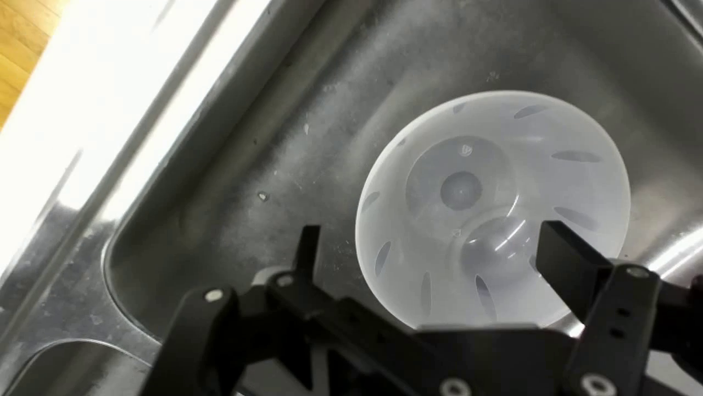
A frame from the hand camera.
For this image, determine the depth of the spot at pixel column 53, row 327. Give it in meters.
Roughly 0.261 m.
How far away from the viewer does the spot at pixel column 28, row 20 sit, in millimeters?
Roughly 1039 mm.
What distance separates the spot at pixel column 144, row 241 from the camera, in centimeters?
Roughly 28.3 cm.
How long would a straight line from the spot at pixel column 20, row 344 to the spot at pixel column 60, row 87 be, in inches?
Roughly 6.8 in.
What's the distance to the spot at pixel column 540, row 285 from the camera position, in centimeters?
Roughly 29.6 cm.
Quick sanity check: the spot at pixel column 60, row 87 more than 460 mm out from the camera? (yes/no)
No.
